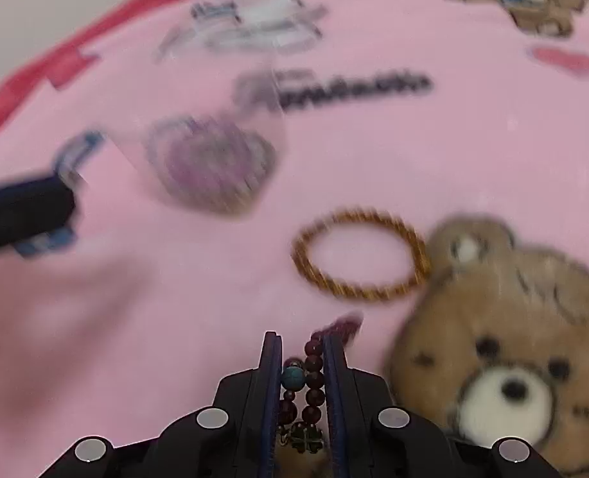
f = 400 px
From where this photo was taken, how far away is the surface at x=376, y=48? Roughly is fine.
324 millimetres
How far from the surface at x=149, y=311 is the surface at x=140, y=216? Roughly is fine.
78 millimetres
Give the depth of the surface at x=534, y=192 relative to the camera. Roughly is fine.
201 millimetres
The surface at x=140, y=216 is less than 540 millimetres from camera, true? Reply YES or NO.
YES
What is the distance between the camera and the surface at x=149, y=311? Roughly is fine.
200 millimetres
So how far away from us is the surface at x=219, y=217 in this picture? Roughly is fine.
236 millimetres
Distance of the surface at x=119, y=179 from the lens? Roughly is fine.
274 millimetres
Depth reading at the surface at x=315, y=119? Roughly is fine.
278 millimetres
